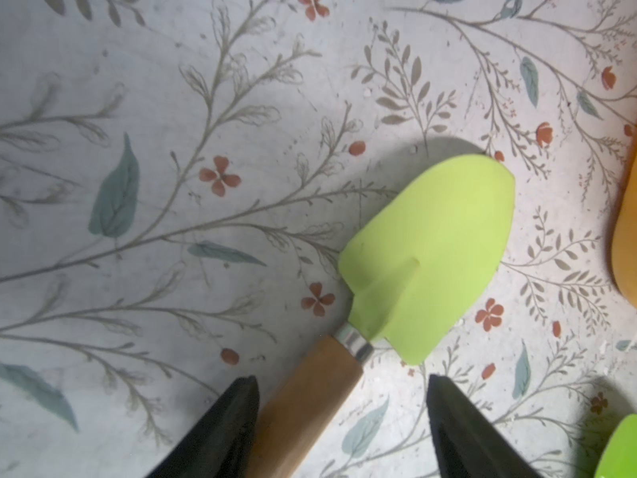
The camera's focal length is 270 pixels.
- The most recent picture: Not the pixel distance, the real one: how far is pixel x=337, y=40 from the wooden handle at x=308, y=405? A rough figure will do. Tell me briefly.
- I'd say 0.13 m.
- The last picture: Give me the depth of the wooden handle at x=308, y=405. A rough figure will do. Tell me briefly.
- About 0.10 m.
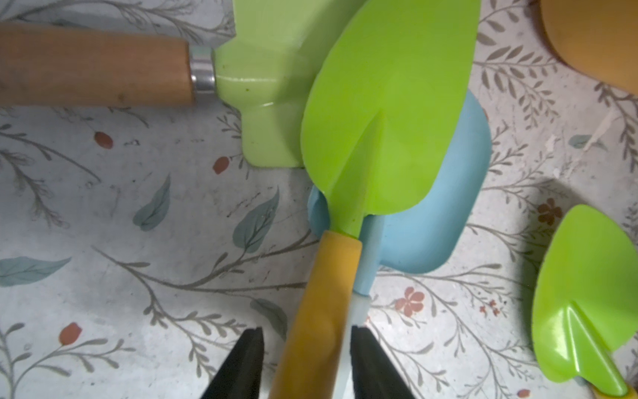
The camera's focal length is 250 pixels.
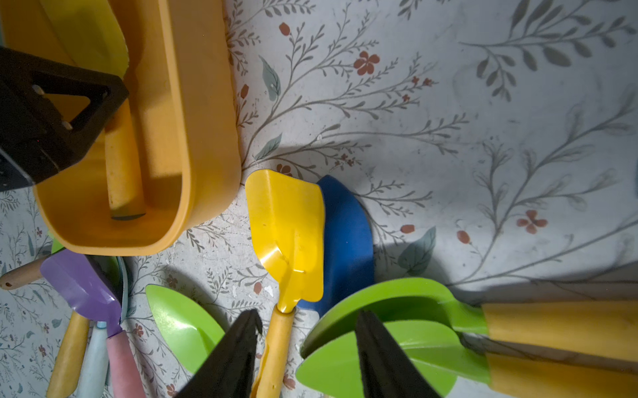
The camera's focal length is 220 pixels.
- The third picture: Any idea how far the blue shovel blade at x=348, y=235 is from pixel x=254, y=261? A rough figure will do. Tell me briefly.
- 0.09 m or so.
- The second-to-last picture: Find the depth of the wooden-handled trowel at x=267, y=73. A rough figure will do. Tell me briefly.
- It's 0.10 m away.
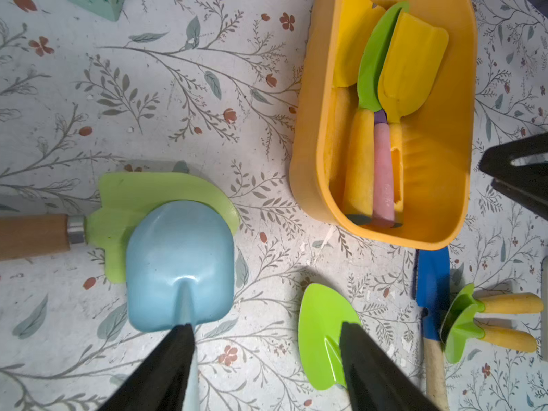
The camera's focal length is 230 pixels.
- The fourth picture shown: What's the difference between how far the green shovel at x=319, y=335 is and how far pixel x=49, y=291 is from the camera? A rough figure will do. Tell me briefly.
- 0.08 m, approximately.
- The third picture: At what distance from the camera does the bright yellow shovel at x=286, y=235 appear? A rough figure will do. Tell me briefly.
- I'd estimate 0.17 m.
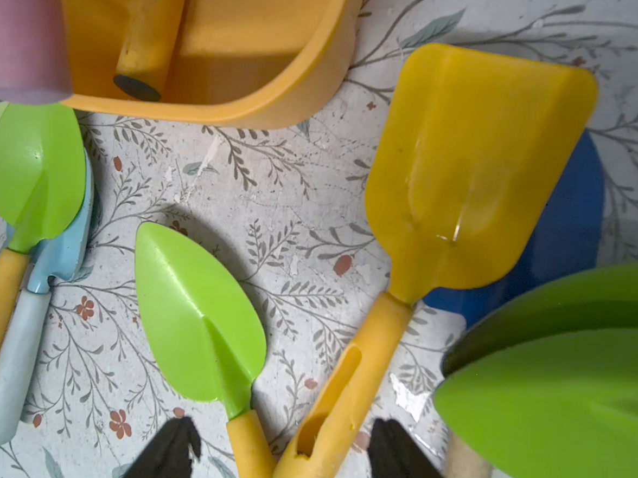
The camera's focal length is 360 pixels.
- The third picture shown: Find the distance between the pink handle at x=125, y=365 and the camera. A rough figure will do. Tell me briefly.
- Roughly 0.25 m.
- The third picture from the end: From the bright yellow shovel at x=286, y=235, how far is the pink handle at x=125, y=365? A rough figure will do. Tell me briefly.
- Approximately 0.25 m.
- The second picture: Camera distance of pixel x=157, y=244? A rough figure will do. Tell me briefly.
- Approximately 0.11 m.
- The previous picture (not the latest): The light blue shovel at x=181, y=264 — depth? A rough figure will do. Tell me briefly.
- Around 0.16 m.
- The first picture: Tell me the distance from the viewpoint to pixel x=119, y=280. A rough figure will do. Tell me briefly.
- Estimated at 0.10 m.
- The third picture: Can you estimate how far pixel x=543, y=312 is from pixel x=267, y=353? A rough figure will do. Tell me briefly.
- Approximately 0.18 m.
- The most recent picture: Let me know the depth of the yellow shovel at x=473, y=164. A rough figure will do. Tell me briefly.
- The camera is 0.16 m from the yellow shovel at x=473, y=164.
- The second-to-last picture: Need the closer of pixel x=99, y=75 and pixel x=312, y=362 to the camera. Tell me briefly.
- Pixel x=99, y=75, by the look of it.
